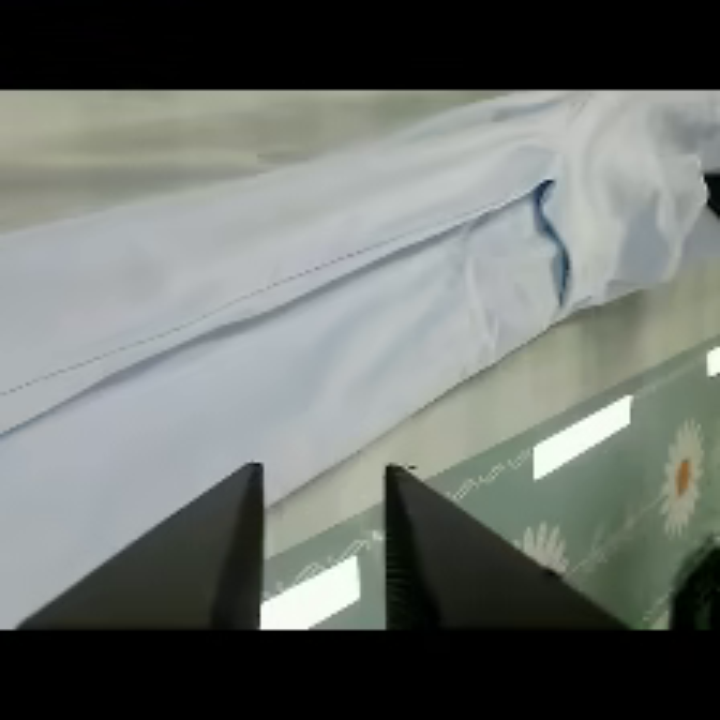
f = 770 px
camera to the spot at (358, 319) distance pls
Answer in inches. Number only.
15.0

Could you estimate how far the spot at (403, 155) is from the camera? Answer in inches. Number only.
15.3

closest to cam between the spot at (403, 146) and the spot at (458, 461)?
spot at (403, 146)

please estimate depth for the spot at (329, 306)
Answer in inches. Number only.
14.3

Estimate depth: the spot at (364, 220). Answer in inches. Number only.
14.7

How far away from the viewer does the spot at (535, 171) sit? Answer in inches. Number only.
19.0

